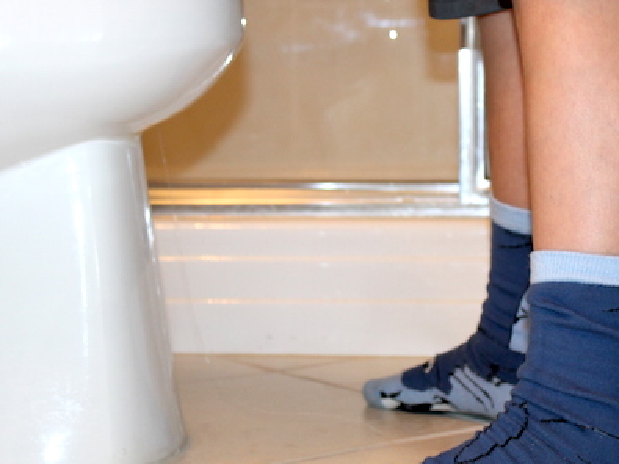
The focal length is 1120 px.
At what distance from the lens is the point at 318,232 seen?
1267 mm

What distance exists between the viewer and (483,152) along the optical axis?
1399mm

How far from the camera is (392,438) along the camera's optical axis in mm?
899

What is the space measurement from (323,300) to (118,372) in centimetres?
47

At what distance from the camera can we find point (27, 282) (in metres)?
0.80

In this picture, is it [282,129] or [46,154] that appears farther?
[282,129]

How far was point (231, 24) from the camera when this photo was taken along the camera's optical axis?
0.81 meters

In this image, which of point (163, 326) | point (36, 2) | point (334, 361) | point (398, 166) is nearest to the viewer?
point (36, 2)

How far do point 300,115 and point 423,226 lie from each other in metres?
0.76

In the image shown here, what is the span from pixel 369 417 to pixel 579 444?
350mm

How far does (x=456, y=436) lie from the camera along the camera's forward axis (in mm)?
897

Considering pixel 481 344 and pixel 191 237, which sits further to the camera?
pixel 191 237

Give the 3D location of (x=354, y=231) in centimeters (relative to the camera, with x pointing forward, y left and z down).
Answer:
(126, -5, 0)

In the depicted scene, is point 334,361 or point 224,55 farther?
point 334,361

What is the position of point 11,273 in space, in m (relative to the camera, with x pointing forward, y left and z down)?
(0.80, 0.21, 0.03)

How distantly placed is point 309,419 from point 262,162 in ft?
3.36

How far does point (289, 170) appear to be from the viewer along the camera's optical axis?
6.34ft

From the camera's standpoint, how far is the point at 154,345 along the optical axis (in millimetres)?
854

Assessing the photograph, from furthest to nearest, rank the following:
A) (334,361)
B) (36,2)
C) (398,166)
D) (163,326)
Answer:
(398,166), (334,361), (163,326), (36,2)

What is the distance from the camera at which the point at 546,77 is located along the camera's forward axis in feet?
2.09

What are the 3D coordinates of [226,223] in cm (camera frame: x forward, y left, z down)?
(128, 9, -1)

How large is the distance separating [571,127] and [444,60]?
1429 mm

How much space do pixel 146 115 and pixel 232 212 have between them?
1.60 ft
